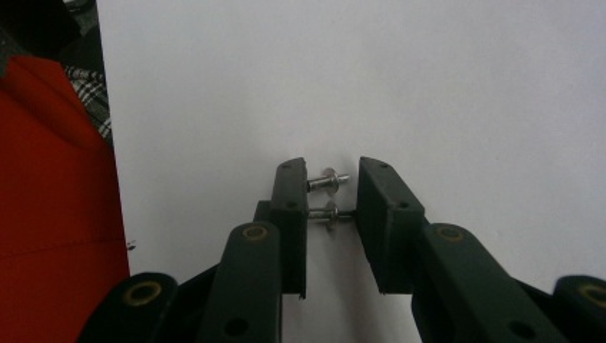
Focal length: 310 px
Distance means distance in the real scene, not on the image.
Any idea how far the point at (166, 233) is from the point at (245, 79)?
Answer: 6.8 cm or so.
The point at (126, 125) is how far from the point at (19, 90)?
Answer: They're about 12.3 cm apart.
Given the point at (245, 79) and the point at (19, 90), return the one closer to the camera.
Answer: It's the point at (245, 79).
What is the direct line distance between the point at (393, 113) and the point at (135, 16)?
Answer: I'd say 12.3 cm.
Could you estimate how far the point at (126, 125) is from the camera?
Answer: It's 12.7 cm away.
